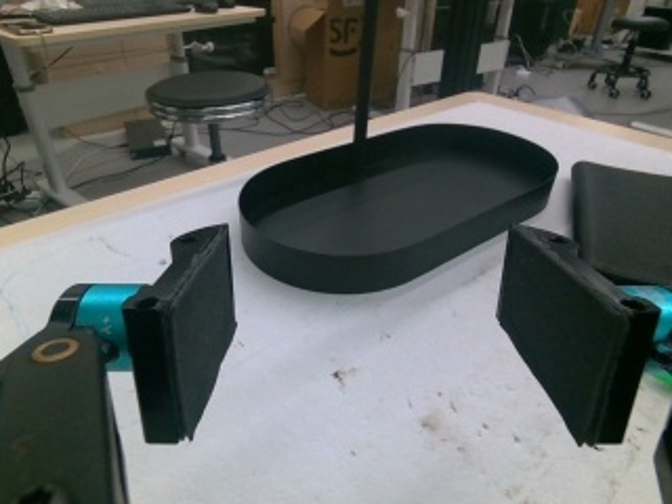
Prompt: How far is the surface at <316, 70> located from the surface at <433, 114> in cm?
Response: Roughly 203.5 cm in a straight line.

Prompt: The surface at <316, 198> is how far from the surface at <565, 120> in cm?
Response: Just about 41.7 cm.

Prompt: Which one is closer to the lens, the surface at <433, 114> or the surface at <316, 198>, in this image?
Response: The nearer one is the surface at <316, 198>.

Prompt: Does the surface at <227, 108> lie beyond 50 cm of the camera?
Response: Yes.

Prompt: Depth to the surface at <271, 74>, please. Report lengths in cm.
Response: Somewhere near 259.6 cm.

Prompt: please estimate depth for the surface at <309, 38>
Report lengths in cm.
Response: I'd say 243.7 cm.

